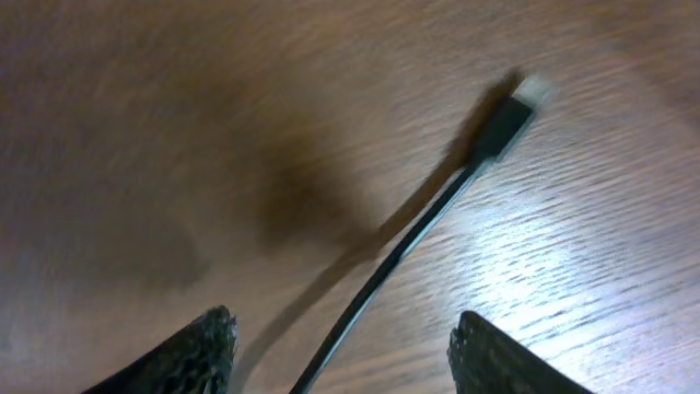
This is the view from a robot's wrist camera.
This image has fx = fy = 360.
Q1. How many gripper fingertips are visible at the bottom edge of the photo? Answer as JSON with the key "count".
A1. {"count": 2}

Q2. How far into the scene is the spot at x=419, y=226, counting from the camera, in cm? Roughly is fine. Format: JSON
A2. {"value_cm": 11}

Q3. In three-dimensional space, how far apart are the spot at x=419, y=226 and point x=671, y=39, in cm? Roughly is fine. Format: JSON
A3. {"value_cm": 10}

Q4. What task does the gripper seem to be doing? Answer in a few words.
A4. Reaching for a black cable

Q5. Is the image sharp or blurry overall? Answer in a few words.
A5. Blurry and soft

